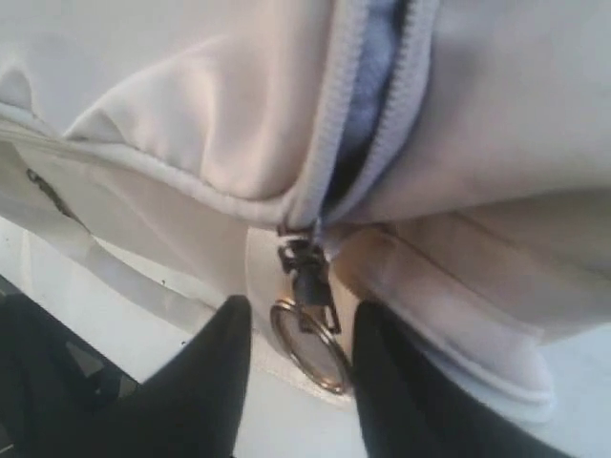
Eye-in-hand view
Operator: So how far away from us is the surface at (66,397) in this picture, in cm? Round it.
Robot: ~53 cm
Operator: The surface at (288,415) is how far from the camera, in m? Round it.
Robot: ~0.28 m
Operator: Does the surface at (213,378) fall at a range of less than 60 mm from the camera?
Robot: No
